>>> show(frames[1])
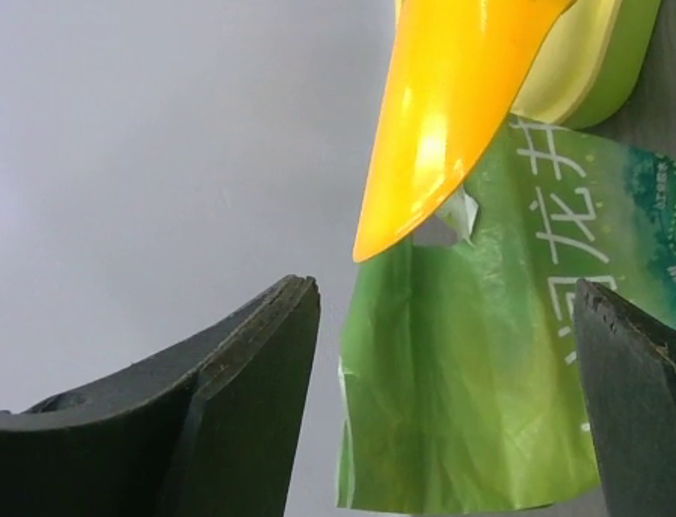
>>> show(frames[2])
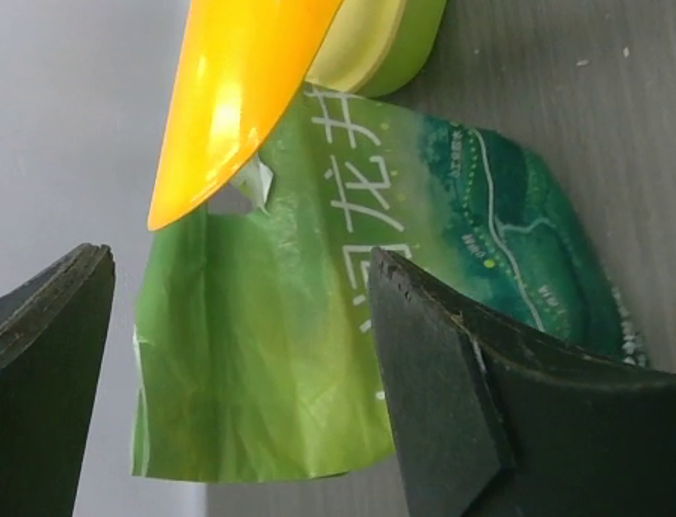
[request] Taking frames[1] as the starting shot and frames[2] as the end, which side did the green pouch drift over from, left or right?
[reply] right
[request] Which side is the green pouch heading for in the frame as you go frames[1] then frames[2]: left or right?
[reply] left
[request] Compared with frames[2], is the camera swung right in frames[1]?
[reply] no
